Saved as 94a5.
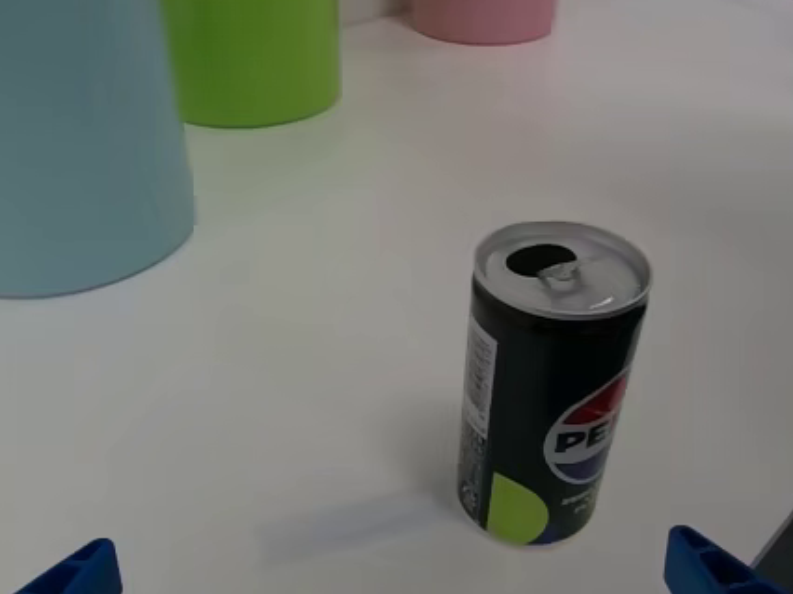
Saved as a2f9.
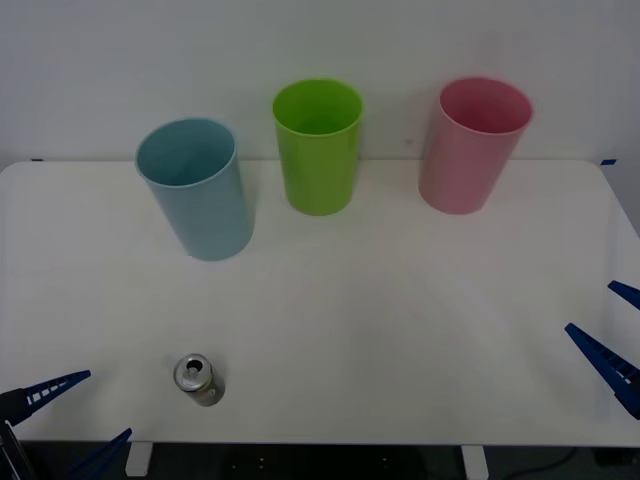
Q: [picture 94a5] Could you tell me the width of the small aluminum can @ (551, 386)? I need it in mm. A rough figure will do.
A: Approx. 50 millimetres
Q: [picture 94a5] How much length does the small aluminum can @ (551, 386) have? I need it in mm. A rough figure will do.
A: Approx. 114 millimetres
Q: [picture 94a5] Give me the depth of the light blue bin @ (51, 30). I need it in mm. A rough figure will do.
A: Approx. 313 millimetres
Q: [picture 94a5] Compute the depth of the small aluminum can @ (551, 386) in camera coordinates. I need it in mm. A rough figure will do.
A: Approx. 214 millimetres
